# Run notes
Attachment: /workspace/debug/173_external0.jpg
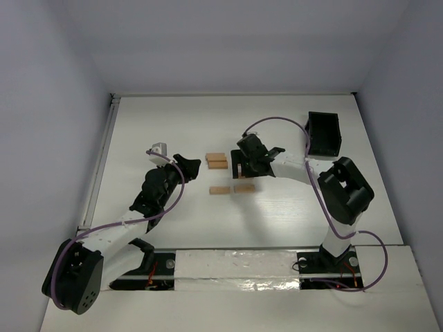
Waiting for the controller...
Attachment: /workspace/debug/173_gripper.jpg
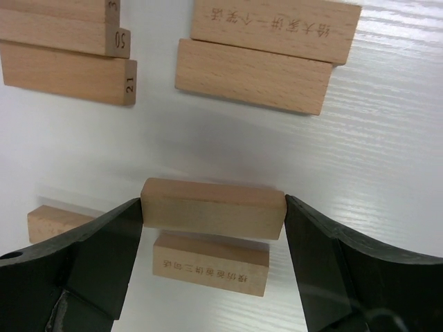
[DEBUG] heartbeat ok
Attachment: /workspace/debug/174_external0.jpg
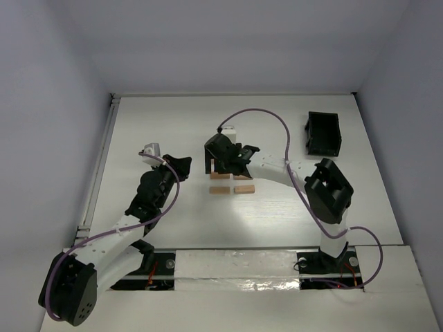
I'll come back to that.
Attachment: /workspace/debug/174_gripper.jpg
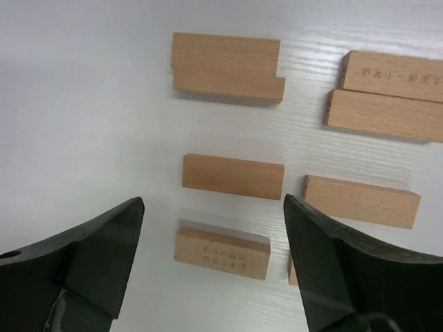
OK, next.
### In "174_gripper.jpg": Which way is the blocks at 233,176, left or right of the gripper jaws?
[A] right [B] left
[A] right

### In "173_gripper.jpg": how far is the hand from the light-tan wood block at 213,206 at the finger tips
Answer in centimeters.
1.0 centimetres.

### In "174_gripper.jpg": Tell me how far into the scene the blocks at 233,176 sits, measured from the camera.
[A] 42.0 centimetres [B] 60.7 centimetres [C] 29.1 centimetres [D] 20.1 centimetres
[D] 20.1 centimetres

